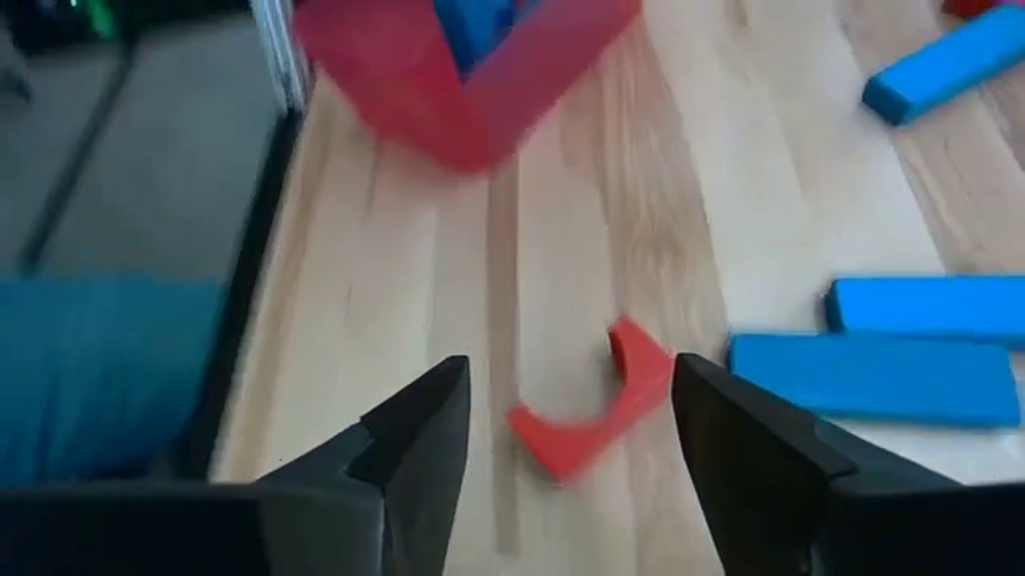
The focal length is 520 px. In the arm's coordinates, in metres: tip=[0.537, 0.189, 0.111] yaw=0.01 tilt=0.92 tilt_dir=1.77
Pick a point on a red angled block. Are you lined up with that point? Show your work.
Red angled block: pixel (564, 442)
Spot straight below the gripper: (614, 478)
Offset right in the picture ≈ -0.014 m
Offset up in the picture ≈ 0.006 m
Picture right, in the arm's axes = (cos(yaw), sin(yaw)) = (cos(0.01), sin(0.01)) = (1.000, 0.010)
Picture up, in the arm's axes = (-sin(yaw), cos(yaw)) = (-0.010, 1.000)
Move = offset right × picture right + offset up × picture up = -0.014 × (1.000, 0.010) + 0.006 × (-0.010, 1.000) = (-0.014, 0.006) m
Target = tip + move = (0.537, 0.189) + (-0.014, 0.006) = (0.523, 0.195) m
Distance to move = √((-0.014)² + 0.006²) = 0.015 m
Lined up (within 0.02 m)? 0.015 < 0.02, so yes
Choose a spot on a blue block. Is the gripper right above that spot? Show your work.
Blue block: pixel (980, 48)
Spot straight below the gripper: (614, 478)
Offset right in the picture ≈ 0.182 m
Offset up in the picture ≈ 0.174 m
Picture right, in the arm's axes = (cos(yaw), sin(yaw)) = (cos(0.01), sin(0.01)) = (1.000, 0.010)
Picture up, in the arm's axes = (-sin(yaw), cos(yaw)) = (-0.010, 1.000)
Move = offset right × picture right + offset up × picture up = 0.182 × (1.000, 0.010) + 0.174 × (-0.010, 1.000) = (0.180, 0.176) m
Target = tip + move = (0.537, 0.189) + (0.180, 0.176) = (0.717, 0.365) m
Distance to move = √(0.180² + 0.176²) = 0.252 m
Lined up (within 0.02 m)? 0.252 ≥ 0.02, so no
